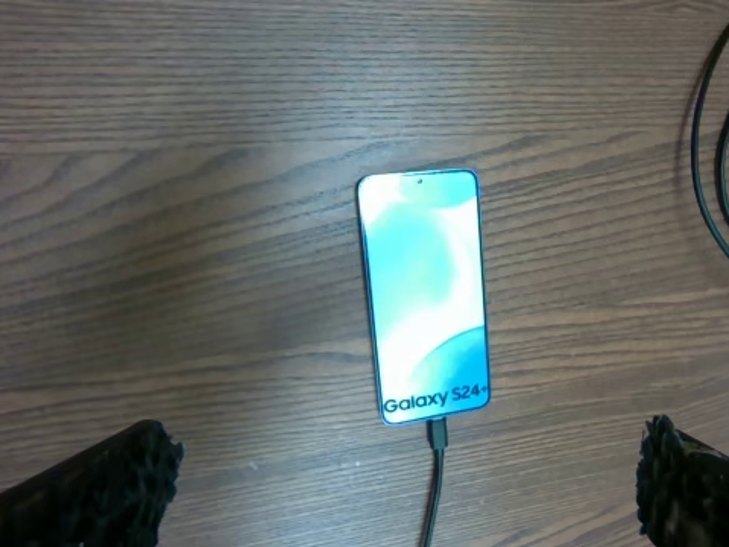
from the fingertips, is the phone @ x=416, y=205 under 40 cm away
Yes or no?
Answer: Yes
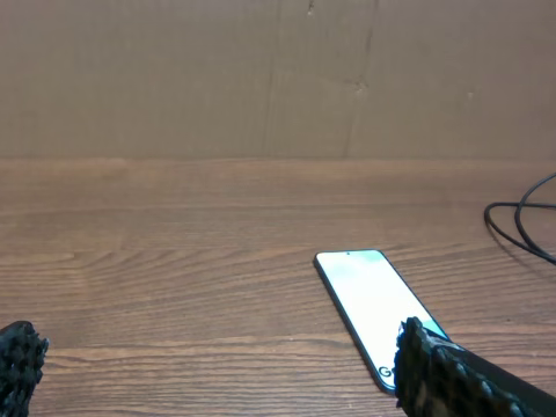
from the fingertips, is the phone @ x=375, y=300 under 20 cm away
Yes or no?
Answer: No
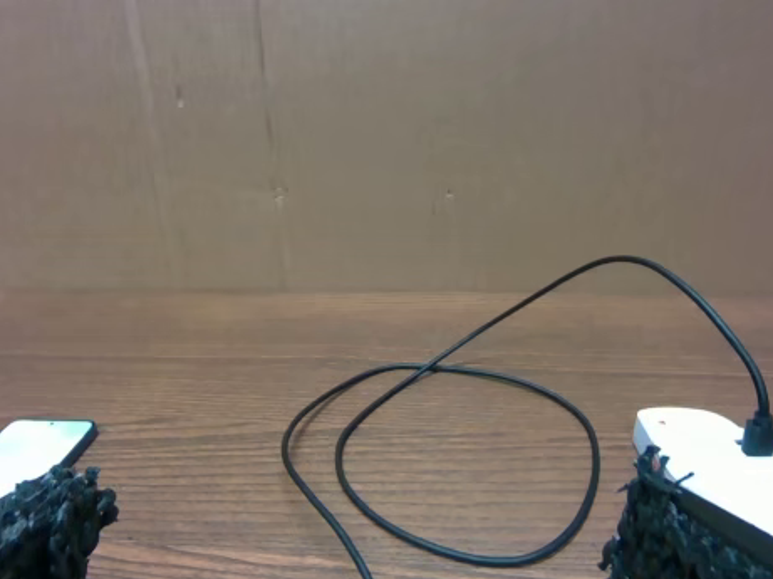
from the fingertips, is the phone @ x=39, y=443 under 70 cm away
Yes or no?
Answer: Yes
